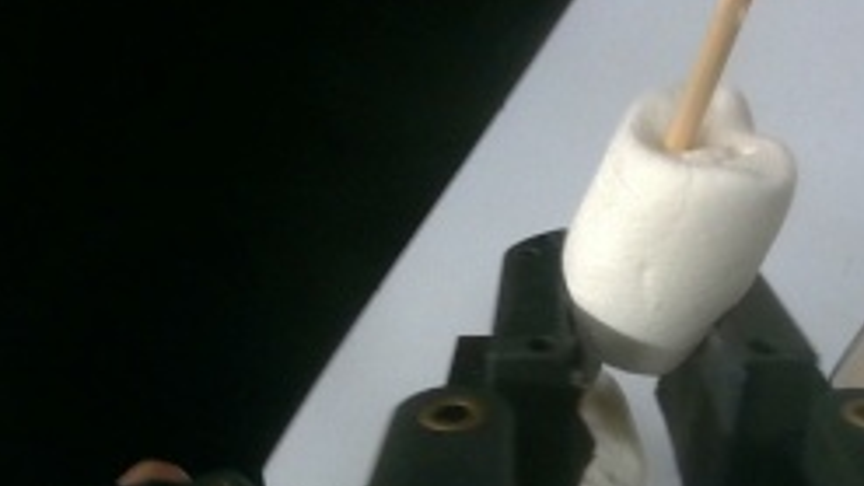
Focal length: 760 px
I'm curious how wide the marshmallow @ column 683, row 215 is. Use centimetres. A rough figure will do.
Approximately 2 cm.
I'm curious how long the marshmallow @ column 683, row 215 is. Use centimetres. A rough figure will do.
close to 3 cm
